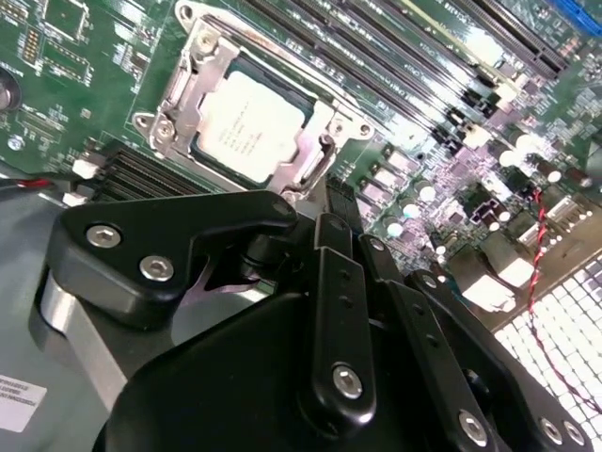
From the camera's point of view, which is nearer: the spot at pixel [518, 136] or the spot at pixel [371, 219]? The spot at pixel [518, 136]
Please estimate how far the cpu cover seen at [302, 141] lies from the spot at pixel [315, 173]. A rough figure will do. ~2 centimetres
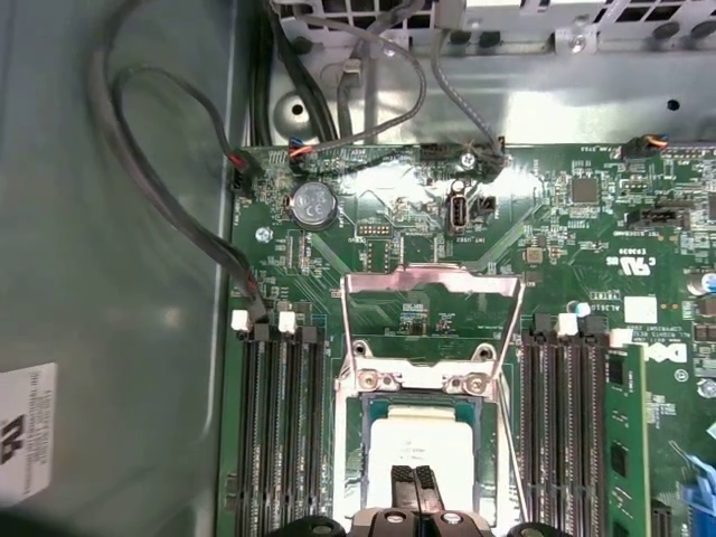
From the camera's point of view, which is nearer: the spot at pixel [112, 156] or the socket seen at [368, 437]? The spot at pixel [112, 156]
Please estimate how far the socket seen at [368, 437] lies from the cpu seen at [420, 430]. A rough figure will do. ~2 centimetres
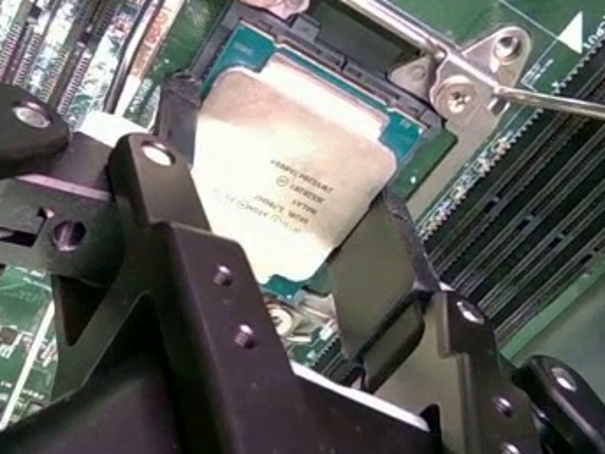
From the camera's point of view, which is nearer: the spot at pixel [579, 412] or the cpu seen at [275, 168]? The spot at pixel [579, 412]
Please estimate how far the spot at pixel [146, 14] lies from the cpu seen at [275, 168]. A rough figure will do. ~4 centimetres
